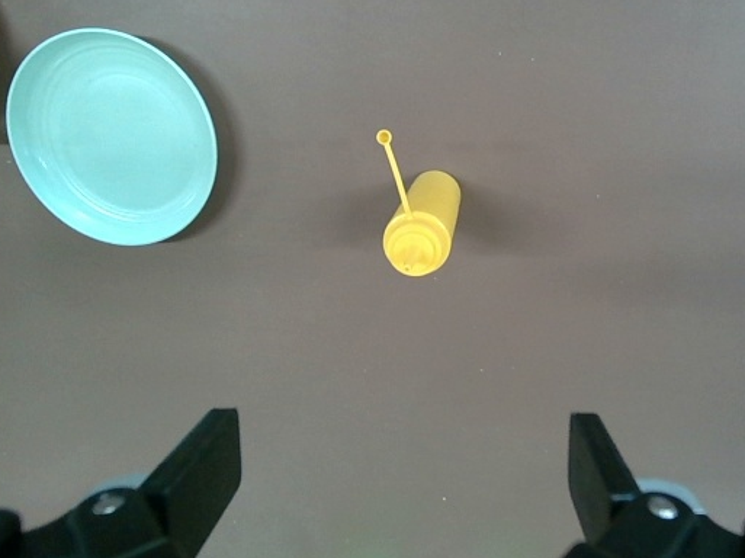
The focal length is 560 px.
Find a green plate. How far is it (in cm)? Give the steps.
Location: (109, 122)
Edge pixels: (30, 54), (194, 218)
Span in the image = √((194 − 30)² + (218 − 54)²) = 232 px
Physical span ≈ 20.0 cm
Depth = focal length × physical span / span in the image = 560 × 20.0 / 232 = 48.3 cm
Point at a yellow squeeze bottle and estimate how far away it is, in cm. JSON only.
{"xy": [421, 225], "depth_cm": 37.9}
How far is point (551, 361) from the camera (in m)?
0.563
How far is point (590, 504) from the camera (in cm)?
12.6
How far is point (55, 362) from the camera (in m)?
0.613
